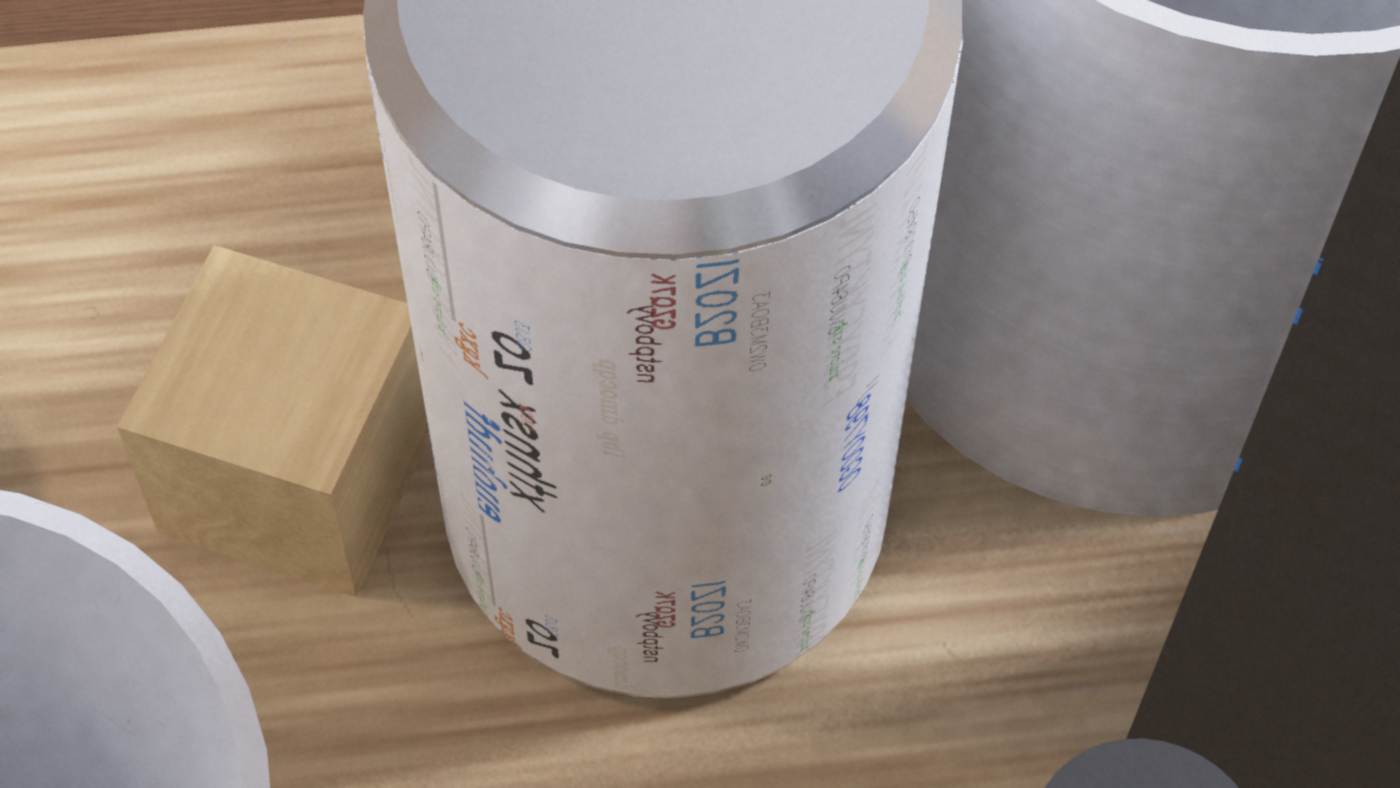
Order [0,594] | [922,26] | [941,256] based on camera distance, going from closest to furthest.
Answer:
1. [922,26]
2. [0,594]
3. [941,256]

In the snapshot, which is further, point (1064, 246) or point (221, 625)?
point (221, 625)

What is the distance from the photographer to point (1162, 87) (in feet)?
0.955

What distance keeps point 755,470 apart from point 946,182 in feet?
0.186

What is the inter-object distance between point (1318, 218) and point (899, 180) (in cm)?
7.0

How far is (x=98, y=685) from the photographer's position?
31.0 cm

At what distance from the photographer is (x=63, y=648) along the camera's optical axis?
307mm

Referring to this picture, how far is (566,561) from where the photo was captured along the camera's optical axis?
325 millimetres

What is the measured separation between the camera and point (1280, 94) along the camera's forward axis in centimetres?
28.8

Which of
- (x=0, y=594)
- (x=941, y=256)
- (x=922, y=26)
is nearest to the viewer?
(x=922, y=26)

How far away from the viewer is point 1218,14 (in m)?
0.403

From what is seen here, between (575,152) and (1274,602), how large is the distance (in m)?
0.084

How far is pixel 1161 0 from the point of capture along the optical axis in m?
0.403

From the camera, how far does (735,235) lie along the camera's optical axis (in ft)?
0.849

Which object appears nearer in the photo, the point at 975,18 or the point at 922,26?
the point at 922,26

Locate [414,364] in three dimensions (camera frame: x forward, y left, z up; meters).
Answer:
(0.363, 0.041, 0.004)

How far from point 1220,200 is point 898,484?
0.291 ft

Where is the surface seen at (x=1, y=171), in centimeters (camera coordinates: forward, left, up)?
(40.7, 11.4, 3.6)

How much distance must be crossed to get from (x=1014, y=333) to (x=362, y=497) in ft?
0.312

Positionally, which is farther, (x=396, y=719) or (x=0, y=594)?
(x=396, y=719)

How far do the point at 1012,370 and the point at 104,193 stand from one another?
0.152 m

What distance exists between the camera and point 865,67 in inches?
10.48

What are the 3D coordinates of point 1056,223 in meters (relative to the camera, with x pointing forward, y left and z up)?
(0.322, -0.046, 0.022)
